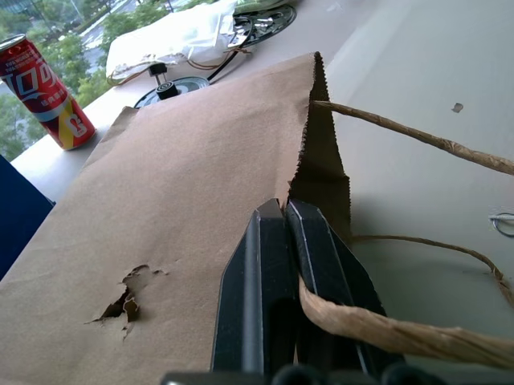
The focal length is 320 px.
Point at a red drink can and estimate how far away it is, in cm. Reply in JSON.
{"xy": [45, 91], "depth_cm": 42.2}
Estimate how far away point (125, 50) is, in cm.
59.5
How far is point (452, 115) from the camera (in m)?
0.276
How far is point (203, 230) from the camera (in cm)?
12.5
